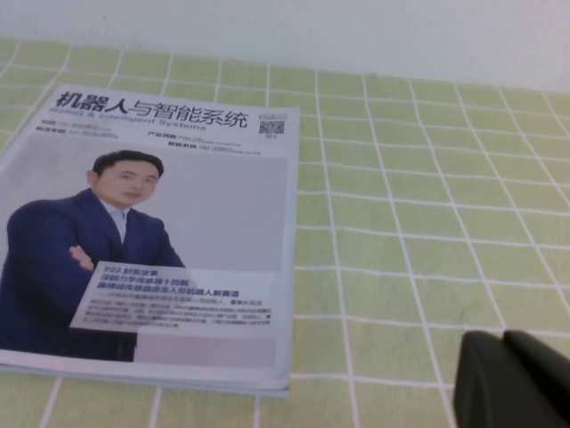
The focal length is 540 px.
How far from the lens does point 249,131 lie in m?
0.446

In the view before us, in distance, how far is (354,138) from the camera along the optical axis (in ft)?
1.507

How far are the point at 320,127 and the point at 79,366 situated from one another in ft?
0.935

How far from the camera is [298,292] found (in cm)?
32.2

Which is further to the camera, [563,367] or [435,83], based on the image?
[435,83]

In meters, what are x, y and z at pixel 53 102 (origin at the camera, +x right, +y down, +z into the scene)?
(-0.185, -0.099, 0.438)

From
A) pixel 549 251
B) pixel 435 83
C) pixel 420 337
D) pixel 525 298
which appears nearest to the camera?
pixel 420 337

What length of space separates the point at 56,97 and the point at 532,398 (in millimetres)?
442

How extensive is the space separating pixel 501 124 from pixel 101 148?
0.358m

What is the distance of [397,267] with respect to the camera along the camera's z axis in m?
0.349

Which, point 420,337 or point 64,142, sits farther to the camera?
point 64,142

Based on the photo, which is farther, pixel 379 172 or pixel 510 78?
pixel 510 78

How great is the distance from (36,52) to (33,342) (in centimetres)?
32.7

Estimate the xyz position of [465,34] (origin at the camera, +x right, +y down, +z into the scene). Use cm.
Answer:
(17.5, -18.4, 52.5)

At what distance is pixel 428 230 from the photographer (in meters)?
0.382

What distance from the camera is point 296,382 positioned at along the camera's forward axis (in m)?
0.276

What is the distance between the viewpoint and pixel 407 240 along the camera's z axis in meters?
0.371

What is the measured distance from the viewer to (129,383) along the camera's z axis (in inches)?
10.35

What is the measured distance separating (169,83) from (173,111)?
0.049 meters

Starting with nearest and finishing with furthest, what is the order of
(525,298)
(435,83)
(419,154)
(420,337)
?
1. (420,337)
2. (525,298)
3. (419,154)
4. (435,83)

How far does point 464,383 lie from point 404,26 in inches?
18.41

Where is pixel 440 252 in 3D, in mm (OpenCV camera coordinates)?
(106, 18, 366)

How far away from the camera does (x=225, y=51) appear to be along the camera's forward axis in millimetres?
531
